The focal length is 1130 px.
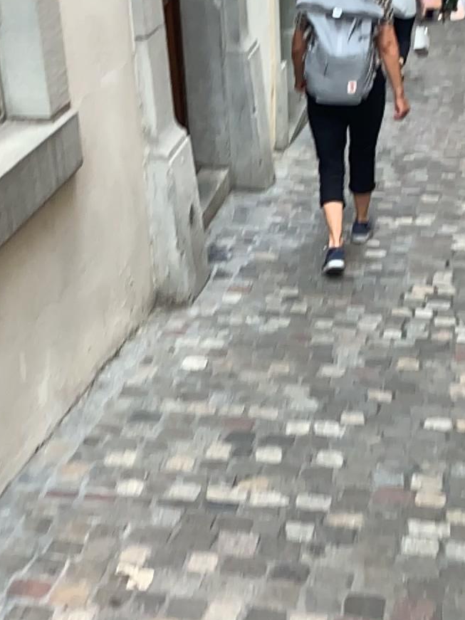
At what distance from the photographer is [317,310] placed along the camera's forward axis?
434 centimetres

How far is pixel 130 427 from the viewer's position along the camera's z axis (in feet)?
11.1

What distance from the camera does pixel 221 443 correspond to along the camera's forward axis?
3.28 meters

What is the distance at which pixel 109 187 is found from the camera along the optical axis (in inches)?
158

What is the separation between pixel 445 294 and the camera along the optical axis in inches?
177

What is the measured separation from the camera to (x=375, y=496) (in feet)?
9.82

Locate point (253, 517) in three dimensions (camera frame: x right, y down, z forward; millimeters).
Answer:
(52, 529, 2884)

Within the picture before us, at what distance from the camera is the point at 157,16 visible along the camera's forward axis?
4771mm

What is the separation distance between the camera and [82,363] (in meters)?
3.77

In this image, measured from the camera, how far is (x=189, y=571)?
265 centimetres
